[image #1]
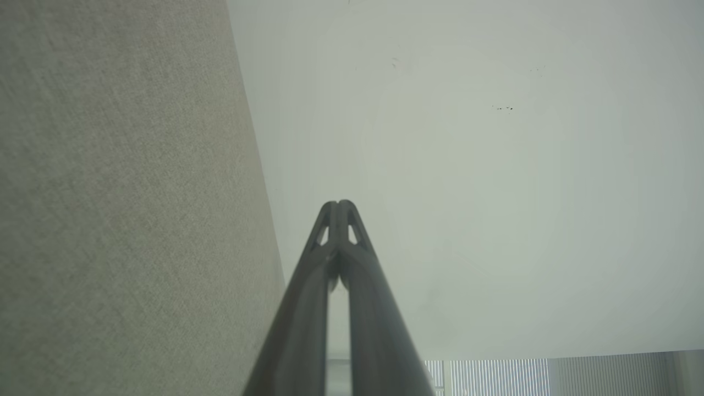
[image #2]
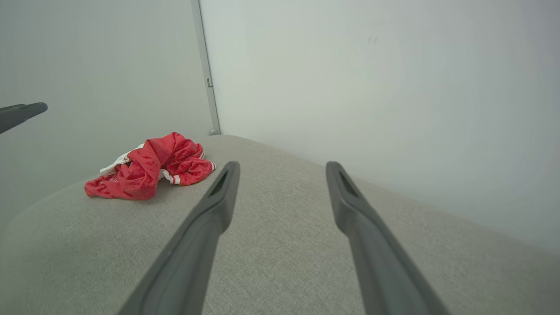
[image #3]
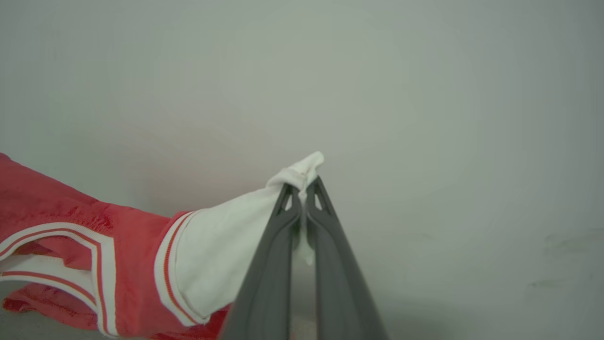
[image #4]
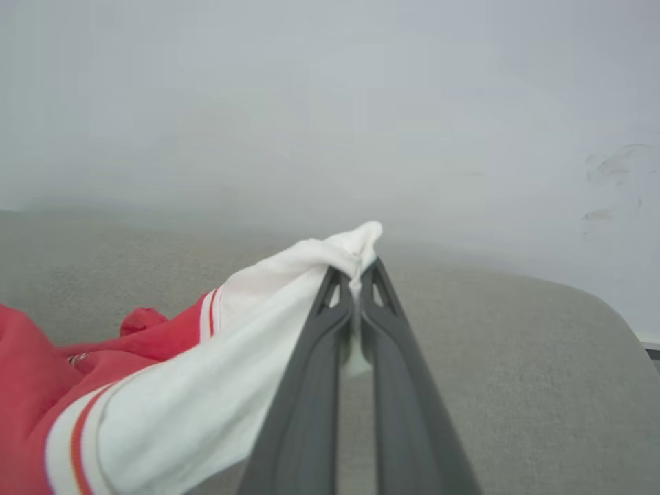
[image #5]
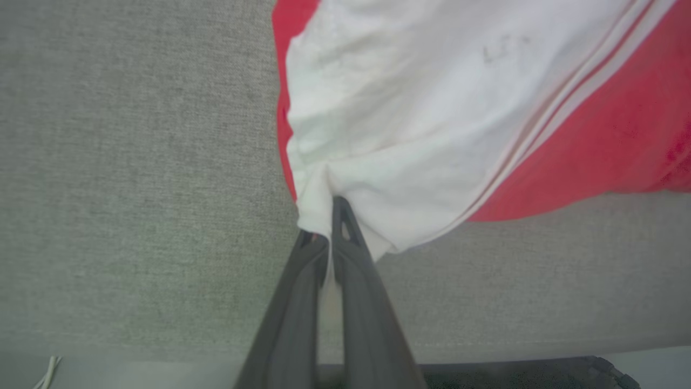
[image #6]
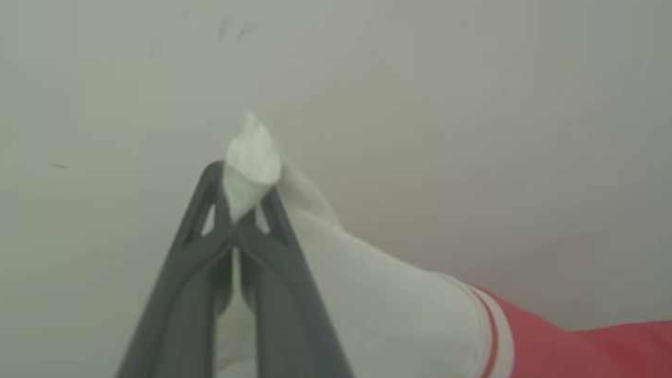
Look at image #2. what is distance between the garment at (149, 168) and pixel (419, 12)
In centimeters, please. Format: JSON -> {"value_cm": 55.9}
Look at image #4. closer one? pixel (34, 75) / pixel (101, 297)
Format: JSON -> {"value": "pixel (101, 297)"}
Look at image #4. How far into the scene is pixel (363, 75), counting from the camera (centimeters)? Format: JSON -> {"value_cm": 44.3}
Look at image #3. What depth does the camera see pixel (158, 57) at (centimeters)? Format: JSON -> {"value_cm": 26.0}
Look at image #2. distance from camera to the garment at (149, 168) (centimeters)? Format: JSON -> {"value_cm": 33.4}
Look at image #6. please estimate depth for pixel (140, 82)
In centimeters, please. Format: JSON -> {"value_cm": 25.6}
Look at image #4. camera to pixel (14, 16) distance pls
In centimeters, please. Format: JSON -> {"value_cm": 48.4}
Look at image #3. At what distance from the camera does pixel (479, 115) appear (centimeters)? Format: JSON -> {"value_cm": 24.0}
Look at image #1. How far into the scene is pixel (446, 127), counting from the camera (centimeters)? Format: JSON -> {"value_cm": 61.3}
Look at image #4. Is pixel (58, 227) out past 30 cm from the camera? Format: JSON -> {"value": true}
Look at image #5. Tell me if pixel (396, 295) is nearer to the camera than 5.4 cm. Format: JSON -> {"value": false}
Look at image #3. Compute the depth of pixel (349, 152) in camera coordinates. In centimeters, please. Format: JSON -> {"value_cm": 28.6}
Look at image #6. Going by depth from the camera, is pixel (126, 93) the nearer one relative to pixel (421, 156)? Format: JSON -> {"value": true}
